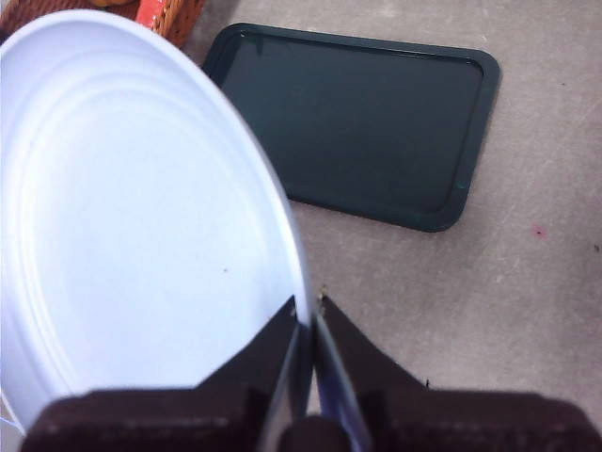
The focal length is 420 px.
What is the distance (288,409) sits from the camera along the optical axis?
0.317 ft

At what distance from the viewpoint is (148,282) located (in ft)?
0.584

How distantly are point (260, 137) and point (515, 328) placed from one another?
0.838ft

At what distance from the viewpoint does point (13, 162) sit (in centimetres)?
18.7

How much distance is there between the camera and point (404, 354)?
0.985 feet

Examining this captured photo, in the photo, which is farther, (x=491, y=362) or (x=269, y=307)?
(x=491, y=362)

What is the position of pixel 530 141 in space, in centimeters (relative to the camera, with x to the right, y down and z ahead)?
(17.3, -6.4, 33.2)

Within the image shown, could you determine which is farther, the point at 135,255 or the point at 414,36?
the point at 414,36

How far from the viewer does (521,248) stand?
30.7 cm

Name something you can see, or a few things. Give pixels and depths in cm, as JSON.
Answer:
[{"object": "blue plate", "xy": [133, 216], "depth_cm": 17.4}]

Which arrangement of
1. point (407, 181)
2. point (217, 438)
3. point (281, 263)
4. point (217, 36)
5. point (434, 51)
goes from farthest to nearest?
point (217, 36), point (434, 51), point (407, 181), point (281, 263), point (217, 438)

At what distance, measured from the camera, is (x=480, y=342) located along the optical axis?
29.3 centimetres

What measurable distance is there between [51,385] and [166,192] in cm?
11.6

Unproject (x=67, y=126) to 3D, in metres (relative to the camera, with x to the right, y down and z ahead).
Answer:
(-0.099, -0.040, 0.175)

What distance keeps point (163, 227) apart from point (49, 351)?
0.094 meters

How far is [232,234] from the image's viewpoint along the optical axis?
0.153 meters

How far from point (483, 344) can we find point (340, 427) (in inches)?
10.14

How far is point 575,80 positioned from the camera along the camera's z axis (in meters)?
0.340
